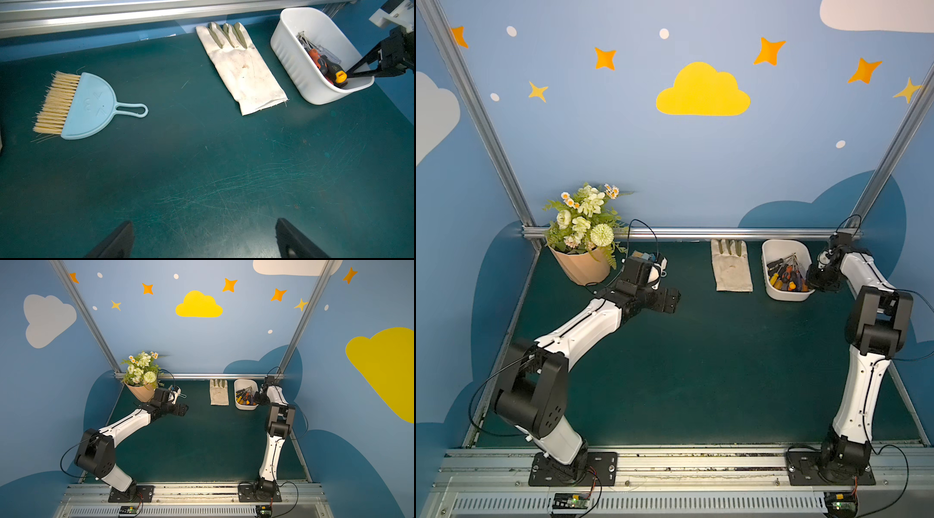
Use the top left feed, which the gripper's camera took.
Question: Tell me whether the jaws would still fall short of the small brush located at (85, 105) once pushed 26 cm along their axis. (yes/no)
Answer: no

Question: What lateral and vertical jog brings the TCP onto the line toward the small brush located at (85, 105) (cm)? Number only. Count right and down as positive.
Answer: [-19.5, -2.1]

